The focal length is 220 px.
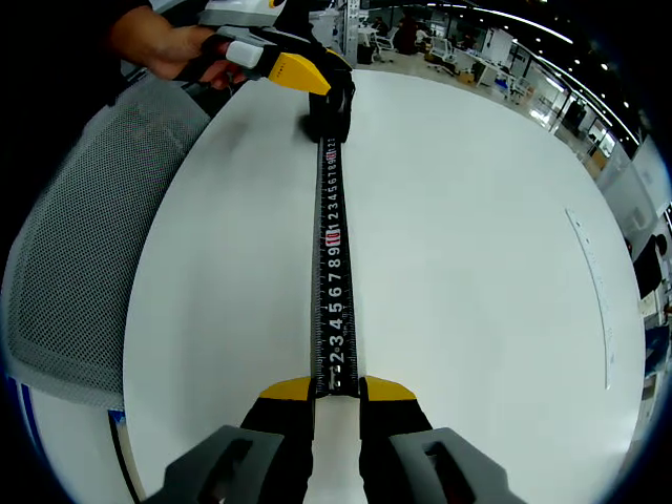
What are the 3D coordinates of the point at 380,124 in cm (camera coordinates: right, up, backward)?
(5.3, 18.2, -24.1)

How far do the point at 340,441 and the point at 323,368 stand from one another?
65 millimetres

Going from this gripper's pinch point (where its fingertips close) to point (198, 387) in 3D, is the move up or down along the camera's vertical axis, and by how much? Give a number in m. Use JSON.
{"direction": "down", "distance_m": 0.031}

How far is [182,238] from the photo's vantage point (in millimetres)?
175

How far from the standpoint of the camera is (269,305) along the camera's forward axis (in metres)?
0.152

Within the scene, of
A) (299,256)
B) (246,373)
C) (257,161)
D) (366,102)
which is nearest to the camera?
(246,373)

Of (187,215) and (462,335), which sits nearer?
(462,335)

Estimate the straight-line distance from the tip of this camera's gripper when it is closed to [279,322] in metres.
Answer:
0.055

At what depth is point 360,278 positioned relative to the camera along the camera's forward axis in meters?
0.161

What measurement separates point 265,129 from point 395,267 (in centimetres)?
24.0

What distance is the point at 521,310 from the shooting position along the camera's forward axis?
147 millimetres

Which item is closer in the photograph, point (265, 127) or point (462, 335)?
point (462, 335)

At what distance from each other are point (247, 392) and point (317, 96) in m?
0.289

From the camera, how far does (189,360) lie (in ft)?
0.435

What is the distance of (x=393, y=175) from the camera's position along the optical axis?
20.2 cm

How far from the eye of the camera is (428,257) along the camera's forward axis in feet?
0.548

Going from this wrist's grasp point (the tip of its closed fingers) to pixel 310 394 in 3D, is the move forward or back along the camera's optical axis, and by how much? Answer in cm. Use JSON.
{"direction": "back", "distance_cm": 4.2}

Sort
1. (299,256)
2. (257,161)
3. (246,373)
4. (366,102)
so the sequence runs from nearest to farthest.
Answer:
(246,373) < (299,256) < (257,161) < (366,102)

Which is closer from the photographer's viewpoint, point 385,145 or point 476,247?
point 476,247

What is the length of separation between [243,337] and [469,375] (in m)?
0.169

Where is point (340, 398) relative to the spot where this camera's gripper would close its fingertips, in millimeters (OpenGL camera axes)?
(-3, -25, -1)

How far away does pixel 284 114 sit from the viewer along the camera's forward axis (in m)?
0.255

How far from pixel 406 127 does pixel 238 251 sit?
0.819 ft

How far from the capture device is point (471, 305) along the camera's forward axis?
0.496 ft

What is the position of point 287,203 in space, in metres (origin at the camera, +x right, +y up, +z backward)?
(-0.046, 0.055, -0.187)

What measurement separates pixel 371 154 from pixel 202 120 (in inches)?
12.45

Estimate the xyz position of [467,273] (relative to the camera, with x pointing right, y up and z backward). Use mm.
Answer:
(105, -6, -161)
